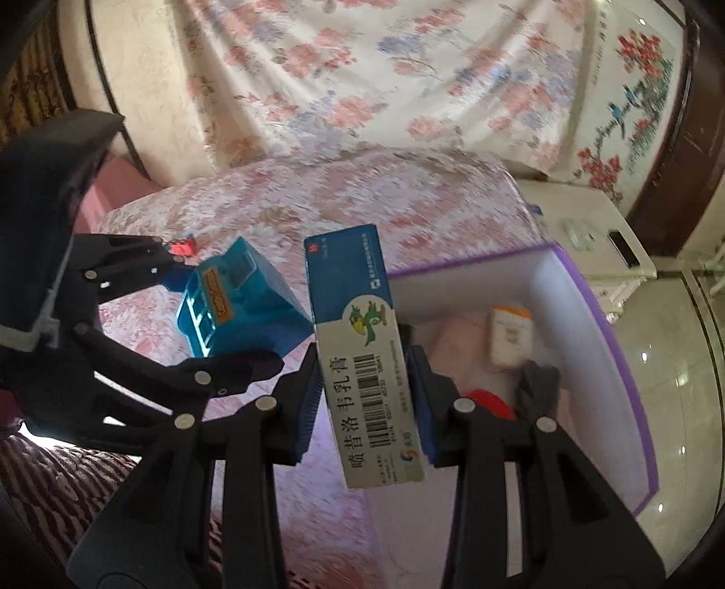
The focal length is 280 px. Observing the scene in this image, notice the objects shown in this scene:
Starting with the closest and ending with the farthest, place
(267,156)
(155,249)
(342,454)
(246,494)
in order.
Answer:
(246,494) → (342,454) → (155,249) → (267,156)

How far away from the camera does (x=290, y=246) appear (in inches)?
16.94

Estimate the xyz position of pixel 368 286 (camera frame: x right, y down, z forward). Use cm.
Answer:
(0.1, 0.1, 11.1)

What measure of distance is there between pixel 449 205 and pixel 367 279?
39.7 cm

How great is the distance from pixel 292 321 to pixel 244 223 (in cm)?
42.7

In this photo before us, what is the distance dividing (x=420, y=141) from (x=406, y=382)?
2.748 ft

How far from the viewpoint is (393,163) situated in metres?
0.552

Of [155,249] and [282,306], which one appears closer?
[282,306]

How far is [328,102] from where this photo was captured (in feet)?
2.224

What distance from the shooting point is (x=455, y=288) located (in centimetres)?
27.3

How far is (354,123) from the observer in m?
0.734

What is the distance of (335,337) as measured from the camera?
0.106m

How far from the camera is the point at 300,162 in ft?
1.959

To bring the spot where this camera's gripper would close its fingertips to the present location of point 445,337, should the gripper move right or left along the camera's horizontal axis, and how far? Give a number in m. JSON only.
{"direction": "right", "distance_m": 0.079}

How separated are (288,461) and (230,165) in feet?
3.136

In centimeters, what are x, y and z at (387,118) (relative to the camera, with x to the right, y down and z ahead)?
(6.1, -48.4, 71.8)

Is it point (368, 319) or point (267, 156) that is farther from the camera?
point (267, 156)

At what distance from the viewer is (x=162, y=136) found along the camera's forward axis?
782mm

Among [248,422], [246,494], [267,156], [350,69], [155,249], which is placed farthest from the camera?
[267,156]

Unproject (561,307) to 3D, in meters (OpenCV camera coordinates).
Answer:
(0.214, 0.027, 0.253)

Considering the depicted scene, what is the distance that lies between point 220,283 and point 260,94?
799 mm

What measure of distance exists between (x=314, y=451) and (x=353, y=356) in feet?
0.704

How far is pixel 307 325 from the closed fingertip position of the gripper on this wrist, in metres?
0.035

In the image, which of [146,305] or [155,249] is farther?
[146,305]

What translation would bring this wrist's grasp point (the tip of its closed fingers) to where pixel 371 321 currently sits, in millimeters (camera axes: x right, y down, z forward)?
(1, -22, -22)

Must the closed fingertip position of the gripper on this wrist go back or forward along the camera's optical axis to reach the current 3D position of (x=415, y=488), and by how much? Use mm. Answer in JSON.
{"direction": "forward", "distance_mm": 87}

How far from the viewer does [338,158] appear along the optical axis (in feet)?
1.924
